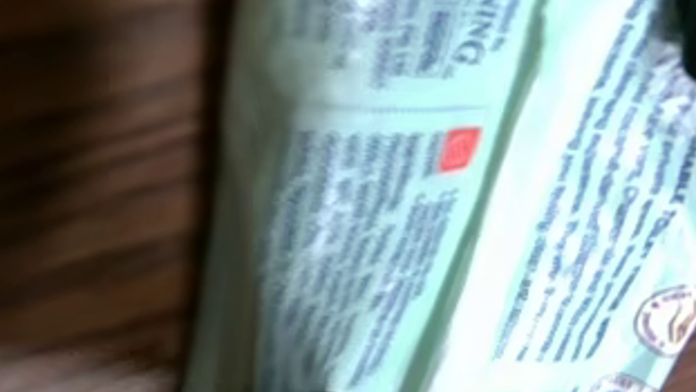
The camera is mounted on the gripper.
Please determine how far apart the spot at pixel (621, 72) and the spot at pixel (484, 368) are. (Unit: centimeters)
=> 4.9 centimeters.
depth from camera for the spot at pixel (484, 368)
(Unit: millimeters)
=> 119 millimeters.
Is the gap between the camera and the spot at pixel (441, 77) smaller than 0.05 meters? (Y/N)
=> N.
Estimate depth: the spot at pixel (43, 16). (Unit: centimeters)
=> 7.7 centimeters.
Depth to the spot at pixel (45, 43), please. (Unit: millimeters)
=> 78 millimeters.
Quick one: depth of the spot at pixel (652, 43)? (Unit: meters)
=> 0.105 meters.
